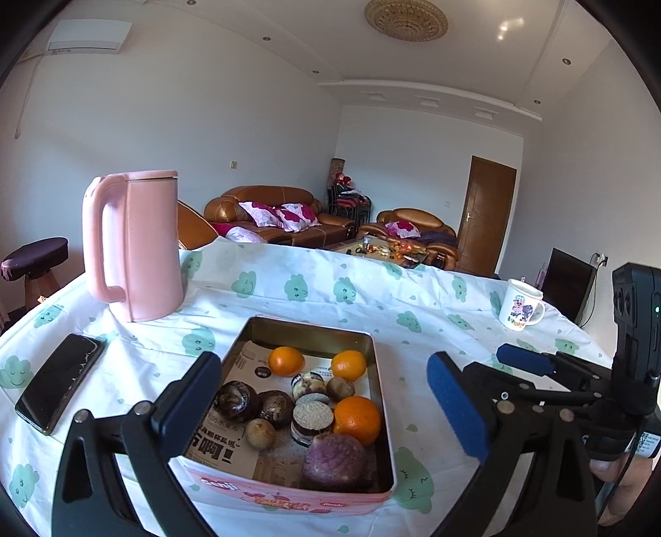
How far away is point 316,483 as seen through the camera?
129 millimetres

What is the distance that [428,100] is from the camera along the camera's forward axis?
3.084 m

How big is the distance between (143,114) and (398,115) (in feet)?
13.625

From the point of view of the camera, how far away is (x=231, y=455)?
0.529 feet

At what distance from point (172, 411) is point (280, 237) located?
2372 millimetres

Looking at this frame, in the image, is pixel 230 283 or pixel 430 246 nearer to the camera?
pixel 230 283

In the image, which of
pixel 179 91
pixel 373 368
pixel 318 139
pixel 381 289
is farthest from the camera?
pixel 318 139

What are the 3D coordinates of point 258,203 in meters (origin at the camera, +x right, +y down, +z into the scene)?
(-0.702, -0.852, 2.579)

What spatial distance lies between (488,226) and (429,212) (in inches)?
43.47

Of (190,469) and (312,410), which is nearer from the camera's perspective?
(190,469)

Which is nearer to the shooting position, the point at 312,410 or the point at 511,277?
the point at 312,410

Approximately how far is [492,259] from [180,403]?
15.708 feet

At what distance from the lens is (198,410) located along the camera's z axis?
8.1 centimetres

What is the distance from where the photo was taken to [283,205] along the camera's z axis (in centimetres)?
313.5

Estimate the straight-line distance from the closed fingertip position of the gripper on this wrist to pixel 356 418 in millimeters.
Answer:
92

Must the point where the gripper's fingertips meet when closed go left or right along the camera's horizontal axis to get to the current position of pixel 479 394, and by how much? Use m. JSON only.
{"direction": "right", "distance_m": 0.057}

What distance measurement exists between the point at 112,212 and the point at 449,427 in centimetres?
48.0

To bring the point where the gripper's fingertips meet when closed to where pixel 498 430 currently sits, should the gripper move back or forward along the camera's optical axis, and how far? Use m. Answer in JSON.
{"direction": "back", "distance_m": 0.076}

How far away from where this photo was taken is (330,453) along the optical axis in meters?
0.139

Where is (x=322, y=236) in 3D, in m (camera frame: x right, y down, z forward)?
(-0.011, -0.546, 2.985)

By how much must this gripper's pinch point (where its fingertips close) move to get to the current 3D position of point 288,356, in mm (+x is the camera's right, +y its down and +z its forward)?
(-37, 44, 130)

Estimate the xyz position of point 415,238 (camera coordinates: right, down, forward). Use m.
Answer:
(1.348, -0.638, 3.480)

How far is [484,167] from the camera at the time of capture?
339.9 centimetres

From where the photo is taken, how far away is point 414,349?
1.164ft

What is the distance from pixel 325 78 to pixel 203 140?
2.452 metres

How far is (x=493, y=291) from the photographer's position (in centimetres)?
54.9

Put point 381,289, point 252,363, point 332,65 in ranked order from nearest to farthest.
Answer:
1. point 252,363
2. point 381,289
3. point 332,65
